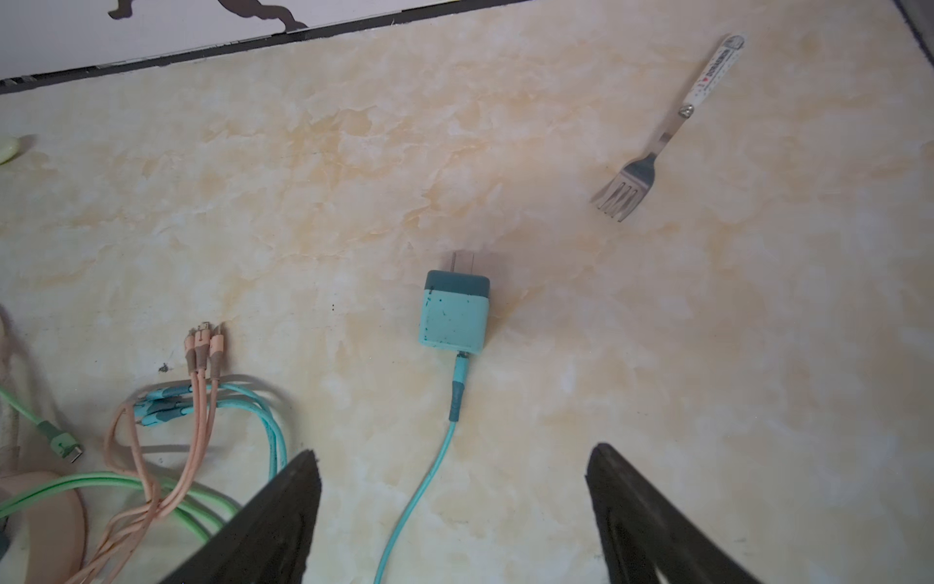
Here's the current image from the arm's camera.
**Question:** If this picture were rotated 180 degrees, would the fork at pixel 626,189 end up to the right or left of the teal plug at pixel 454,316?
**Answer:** left

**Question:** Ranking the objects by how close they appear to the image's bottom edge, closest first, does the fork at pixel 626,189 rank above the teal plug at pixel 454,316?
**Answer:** no

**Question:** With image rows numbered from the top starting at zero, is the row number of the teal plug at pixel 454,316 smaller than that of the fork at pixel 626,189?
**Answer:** no

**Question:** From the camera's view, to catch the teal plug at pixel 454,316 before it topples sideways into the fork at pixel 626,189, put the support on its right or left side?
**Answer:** right

